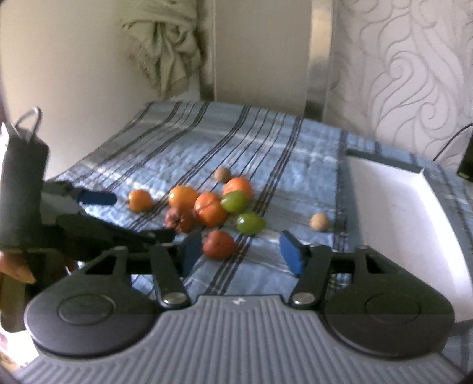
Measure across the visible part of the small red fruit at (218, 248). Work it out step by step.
True size ≈ 3.1 cm
Opposite edges: (218, 260), (219, 229)
Size in the image = √((219 - 218)² + (260 - 229)²) = 31 px
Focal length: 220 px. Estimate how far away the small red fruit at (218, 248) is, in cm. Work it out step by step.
Distance from the camera = focal length × true size / size in the image = 220 × 3.1 / 31 = 22.0 cm
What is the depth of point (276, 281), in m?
0.192
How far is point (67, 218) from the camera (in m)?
0.135
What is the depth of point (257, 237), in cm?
24.5
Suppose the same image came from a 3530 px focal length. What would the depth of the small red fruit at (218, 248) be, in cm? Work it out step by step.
Distance from the camera = focal length × true size / size in the image = 3530 × 3.1 / 31 = 353.0 cm
